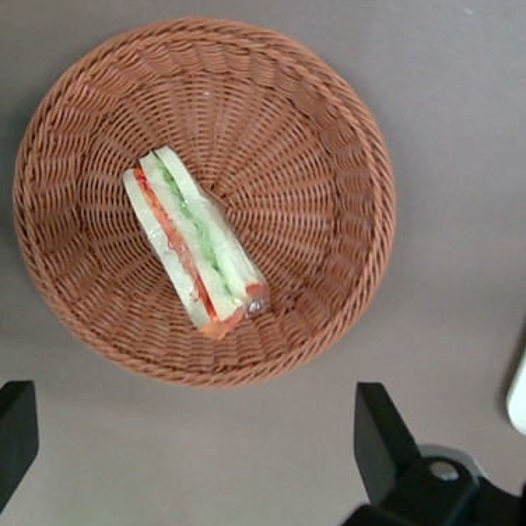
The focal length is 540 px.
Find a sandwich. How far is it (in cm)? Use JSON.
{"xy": [218, 284], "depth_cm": 36.5}
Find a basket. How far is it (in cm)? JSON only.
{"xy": [272, 132], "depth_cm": 43.3}
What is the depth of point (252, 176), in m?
0.441
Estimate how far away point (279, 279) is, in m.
0.472
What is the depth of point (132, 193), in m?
0.425
